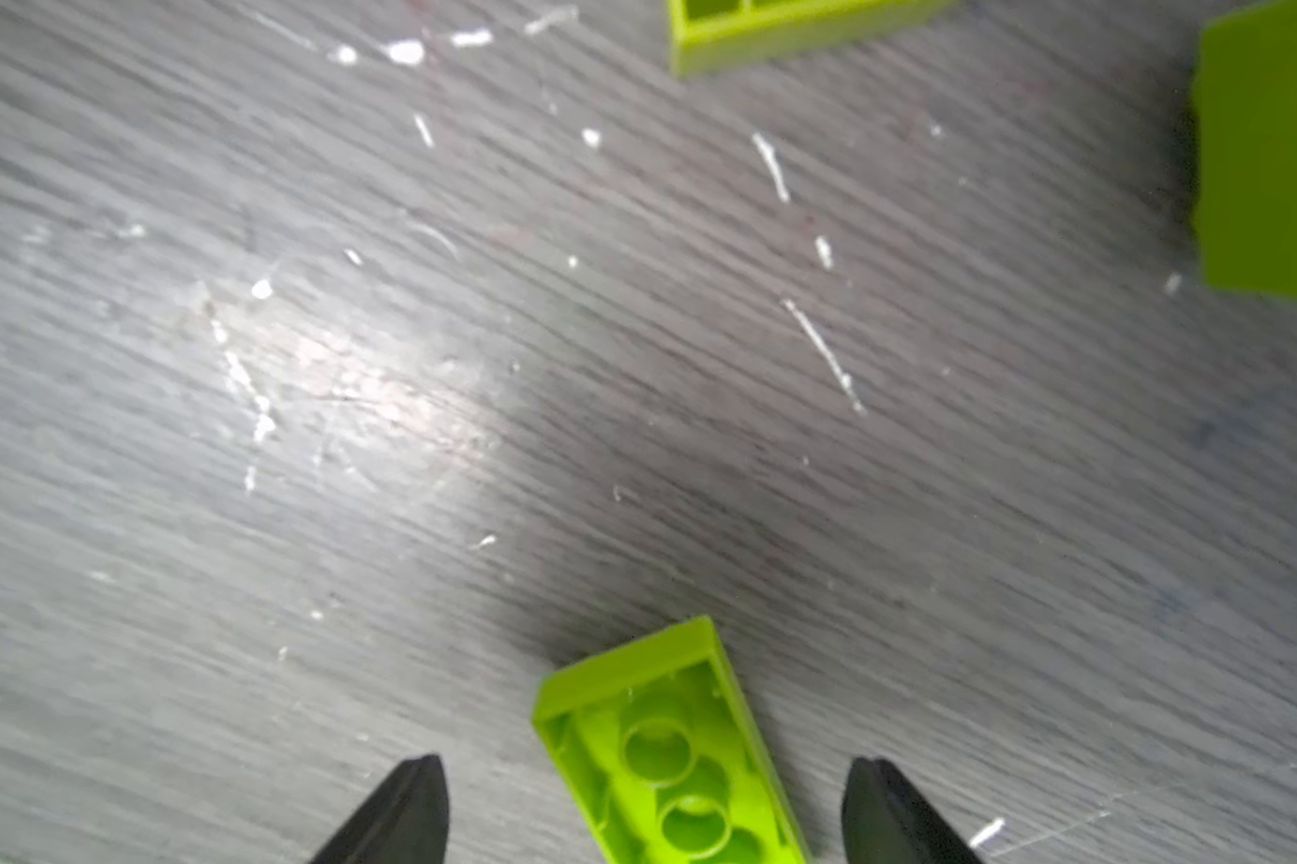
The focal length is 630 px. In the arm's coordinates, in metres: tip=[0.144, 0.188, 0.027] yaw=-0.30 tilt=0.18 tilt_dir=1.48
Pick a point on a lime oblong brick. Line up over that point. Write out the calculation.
Lime oblong brick: at (683, 808)
Spot straight below the gripper: (665, 748)
Gap right in the picture: about 0.003 m
Gap up in the picture: about -0.017 m
Picture right, in the arm's axes = (cos(yaw), sin(yaw)) = (cos(-0.30), sin(-0.30)) = (0.955, -0.296)
Picture up, in the arm's axes = (-sin(yaw), cos(yaw)) = (0.296, 0.955)
Move = gap right * picture right + gap up * picture up = 0.003 * (0.955, -0.296) + (-0.017) * (0.296, 0.955) = (-0.002, -0.017) m
Goal = tip + move = (0.144, 0.188) + (-0.002, -0.017) = (0.142, 0.171) m
Length of the move = sqrt((-0.002)^2 + (-0.017)^2) = 0.017 m
Lined up before moving (within 0.02 m)? 0.017 < 0.02, so yes
